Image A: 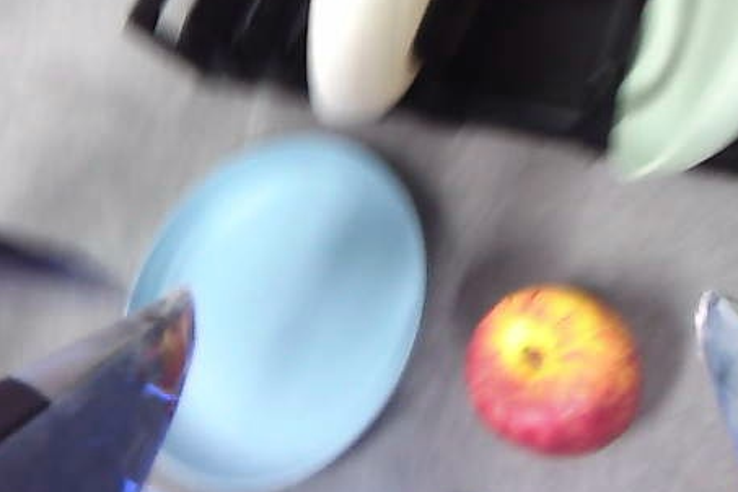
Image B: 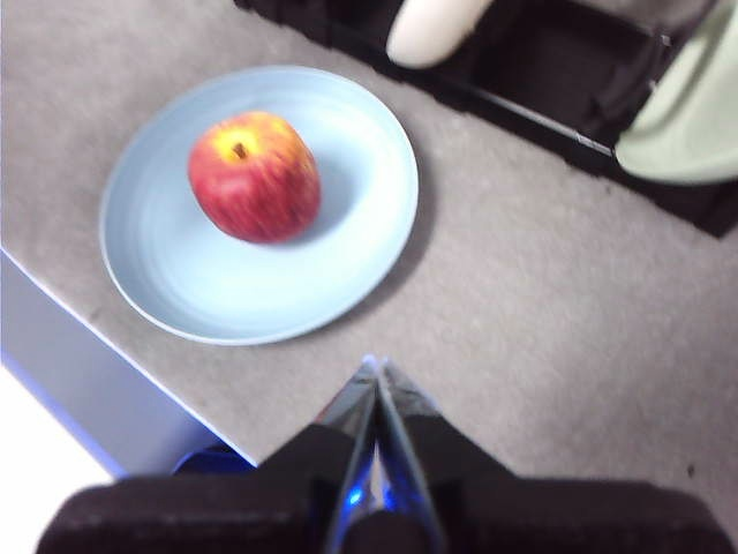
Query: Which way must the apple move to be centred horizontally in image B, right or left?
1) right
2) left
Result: 1) right
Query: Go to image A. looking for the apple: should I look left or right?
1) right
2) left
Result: 1) right
